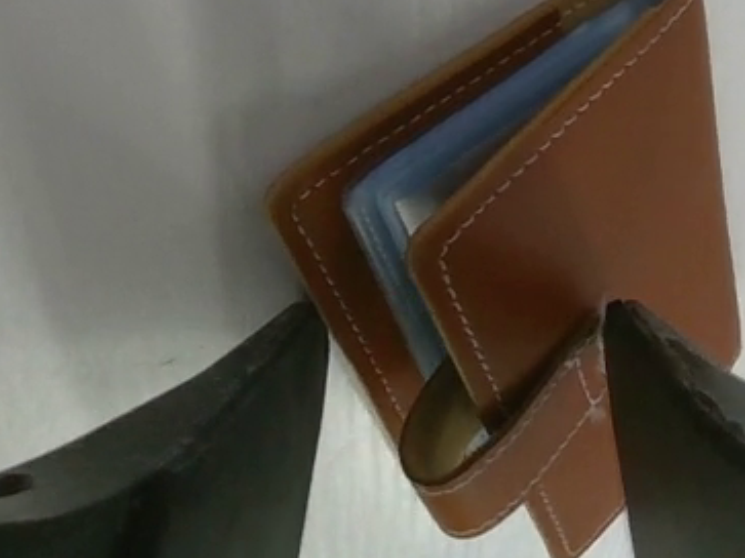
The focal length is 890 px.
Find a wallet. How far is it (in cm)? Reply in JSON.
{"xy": [507, 204], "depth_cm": 12.9}
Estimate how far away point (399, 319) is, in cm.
14.6
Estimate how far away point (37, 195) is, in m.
0.118
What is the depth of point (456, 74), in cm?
13.9
